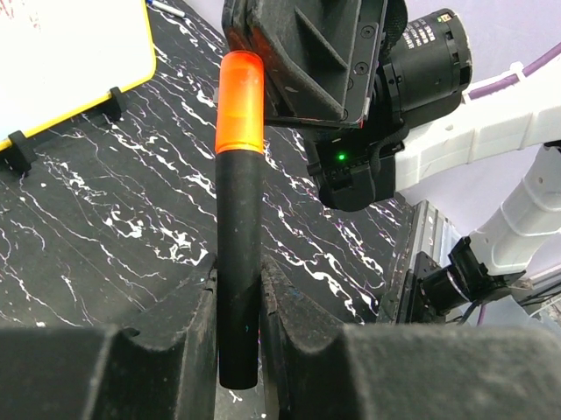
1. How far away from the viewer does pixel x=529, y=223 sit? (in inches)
18.2 in
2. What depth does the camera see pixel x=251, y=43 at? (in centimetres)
11.9 cm
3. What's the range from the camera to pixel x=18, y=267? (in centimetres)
30.3 cm
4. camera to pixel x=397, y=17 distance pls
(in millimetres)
226 mm
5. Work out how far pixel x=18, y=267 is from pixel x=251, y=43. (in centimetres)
30.0 cm
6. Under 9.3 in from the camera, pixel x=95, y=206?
nope
